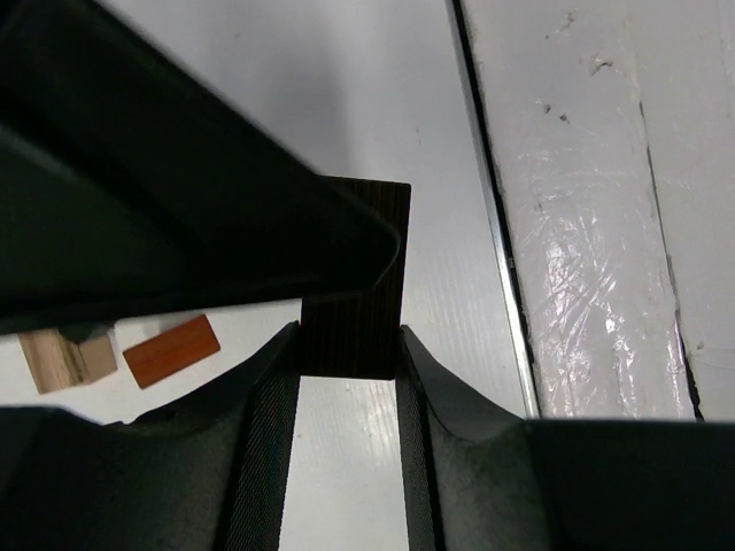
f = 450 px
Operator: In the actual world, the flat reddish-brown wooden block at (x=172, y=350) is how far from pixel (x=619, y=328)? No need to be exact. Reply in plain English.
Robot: The real-world distance between the flat reddish-brown wooden block at (x=172, y=350) and pixel (x=619, y=328) is approximately 30 cm.
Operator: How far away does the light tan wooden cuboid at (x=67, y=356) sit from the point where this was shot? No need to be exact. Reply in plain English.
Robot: In this image, the depth of the light tan wooden cuboid at (x=67, y=356) is roughly 31 cm.
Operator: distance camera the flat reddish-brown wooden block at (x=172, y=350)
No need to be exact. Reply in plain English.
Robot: Seen from the camera, the flat reddish-brown wooden block at (x=172, y=350) lies at a depth of 32 cm.
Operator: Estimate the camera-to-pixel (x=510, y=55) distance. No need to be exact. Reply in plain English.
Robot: The range from the camera to pixel (x=510, y=55) is 27 cm.
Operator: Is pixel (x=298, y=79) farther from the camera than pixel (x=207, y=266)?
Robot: yep
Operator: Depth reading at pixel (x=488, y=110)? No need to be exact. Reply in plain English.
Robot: Measured from the camera, pixel (x=488, y=110) is 28 cm away.
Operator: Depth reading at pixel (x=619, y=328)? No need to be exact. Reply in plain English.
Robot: Pixel (x=619, y=328) has a depth from the camera of 29 cm.
